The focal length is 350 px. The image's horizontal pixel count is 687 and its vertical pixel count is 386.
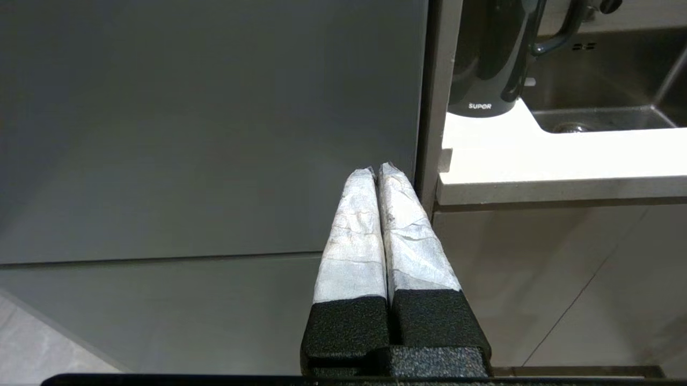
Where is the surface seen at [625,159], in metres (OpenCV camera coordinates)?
(0.374, -0.048, 0.452)

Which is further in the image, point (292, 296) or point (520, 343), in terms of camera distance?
point (520, 343)

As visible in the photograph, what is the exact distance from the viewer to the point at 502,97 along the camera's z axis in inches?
20.56

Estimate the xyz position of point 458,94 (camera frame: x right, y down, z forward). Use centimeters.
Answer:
(17.4, -15.2, 51.9)

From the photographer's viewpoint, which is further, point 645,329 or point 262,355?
point 645,329

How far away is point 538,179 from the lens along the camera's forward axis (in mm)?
446

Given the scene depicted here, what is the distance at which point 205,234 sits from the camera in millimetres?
360

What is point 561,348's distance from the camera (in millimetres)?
914

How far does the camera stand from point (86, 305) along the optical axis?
43.8 centimetres

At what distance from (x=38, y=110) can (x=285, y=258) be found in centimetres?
25.4

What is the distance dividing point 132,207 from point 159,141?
8.7 cm

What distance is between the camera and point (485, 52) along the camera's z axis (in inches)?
18.48

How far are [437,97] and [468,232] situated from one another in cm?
24.3

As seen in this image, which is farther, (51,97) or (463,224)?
(463,224)

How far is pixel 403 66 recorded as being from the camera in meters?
0.254

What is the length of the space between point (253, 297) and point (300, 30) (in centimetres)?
34.2

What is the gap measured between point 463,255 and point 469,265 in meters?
0.036

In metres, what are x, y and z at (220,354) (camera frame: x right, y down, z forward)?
(-0.200, 0.260, 0.567)

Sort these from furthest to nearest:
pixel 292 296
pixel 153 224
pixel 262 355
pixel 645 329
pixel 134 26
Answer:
pixel 645 329
pixel 262 355
pixel 292 296
pixel 153 224
pixel 134 26

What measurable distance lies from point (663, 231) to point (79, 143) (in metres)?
0.794

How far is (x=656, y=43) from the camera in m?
0.774

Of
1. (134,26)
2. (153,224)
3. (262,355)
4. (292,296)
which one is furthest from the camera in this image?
(262,355)

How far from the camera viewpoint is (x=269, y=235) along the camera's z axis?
370 millimetres
